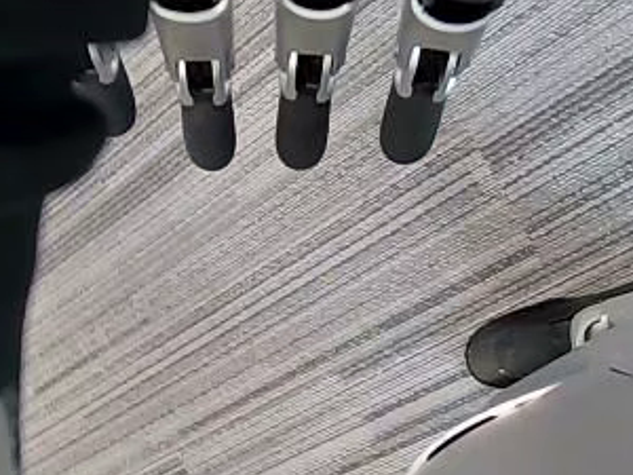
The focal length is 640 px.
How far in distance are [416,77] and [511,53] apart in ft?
1.515

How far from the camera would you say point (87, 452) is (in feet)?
2.380

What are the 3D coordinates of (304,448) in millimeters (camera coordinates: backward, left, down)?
(-634, 12, 217)

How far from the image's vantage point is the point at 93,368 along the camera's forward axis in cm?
71.9

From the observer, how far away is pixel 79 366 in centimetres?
72.6

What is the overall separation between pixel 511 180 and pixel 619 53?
12.5 cm

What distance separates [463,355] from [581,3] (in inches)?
12.09

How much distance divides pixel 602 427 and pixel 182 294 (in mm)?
581

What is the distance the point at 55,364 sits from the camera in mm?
738

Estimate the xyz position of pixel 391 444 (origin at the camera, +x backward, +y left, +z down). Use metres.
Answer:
(-0.606, -0.072, 0.201)

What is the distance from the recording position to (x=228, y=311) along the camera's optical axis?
2.161ft

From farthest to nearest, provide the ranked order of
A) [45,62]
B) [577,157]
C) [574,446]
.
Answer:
[577,157], [574,446], [45,62]

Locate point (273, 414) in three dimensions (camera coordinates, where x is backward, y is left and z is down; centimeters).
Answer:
(-64.5, 4.5, 18.5)

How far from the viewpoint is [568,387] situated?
0.540 feet

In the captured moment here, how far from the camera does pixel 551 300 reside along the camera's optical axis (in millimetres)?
564

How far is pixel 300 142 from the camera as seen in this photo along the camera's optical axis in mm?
189

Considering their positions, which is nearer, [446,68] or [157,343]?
[446,68]

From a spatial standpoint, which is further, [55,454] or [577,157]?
[55,454]

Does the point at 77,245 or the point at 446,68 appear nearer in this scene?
the point at 446,68

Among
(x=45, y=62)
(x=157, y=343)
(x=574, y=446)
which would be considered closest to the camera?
(x=45, y=62)

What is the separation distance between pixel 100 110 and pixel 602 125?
56.0cm

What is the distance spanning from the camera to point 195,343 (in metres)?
0.673

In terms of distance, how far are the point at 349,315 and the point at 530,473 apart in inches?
19.43
